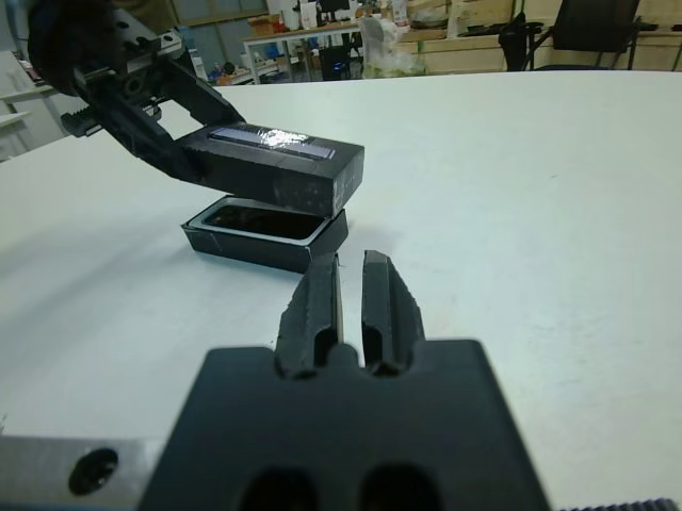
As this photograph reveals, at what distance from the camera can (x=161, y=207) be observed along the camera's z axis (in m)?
0.304

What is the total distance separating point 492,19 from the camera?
235.7 centimetres

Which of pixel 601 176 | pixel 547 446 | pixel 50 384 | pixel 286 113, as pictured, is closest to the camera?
pixel 547 446

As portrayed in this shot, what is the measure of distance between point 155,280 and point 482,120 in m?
0.380

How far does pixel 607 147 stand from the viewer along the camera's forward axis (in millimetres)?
280

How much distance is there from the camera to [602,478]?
0.322ft

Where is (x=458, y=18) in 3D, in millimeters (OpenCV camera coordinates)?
(816, -1949, 2392)

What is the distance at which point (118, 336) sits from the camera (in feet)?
0.570

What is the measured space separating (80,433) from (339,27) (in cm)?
354.4

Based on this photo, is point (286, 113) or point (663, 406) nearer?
point (663, 406)

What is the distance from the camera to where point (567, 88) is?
0.437m

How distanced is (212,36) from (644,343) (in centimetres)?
485.9

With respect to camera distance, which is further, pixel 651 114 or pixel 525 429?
pixel 651 114

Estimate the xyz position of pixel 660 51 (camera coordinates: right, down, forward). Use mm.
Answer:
(1872, -1348, 1811)

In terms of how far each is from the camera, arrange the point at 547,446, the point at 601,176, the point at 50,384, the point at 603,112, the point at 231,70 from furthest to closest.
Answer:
the point at 231,70 → the point at 603,112 → the point at 601,176 → the point at 50,384 → the point at 547,446

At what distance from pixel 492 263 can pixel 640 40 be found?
276.6 centimetres

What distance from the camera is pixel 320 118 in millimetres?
482

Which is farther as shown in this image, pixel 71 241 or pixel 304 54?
pixel 304 54

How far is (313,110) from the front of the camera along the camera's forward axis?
535mm

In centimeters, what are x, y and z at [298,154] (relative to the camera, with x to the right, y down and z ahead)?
(-3.2, -7.2, 19.3)

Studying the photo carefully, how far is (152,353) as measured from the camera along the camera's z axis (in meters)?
0.161

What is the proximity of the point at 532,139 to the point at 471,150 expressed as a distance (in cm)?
6.2

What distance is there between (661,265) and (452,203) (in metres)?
0.125
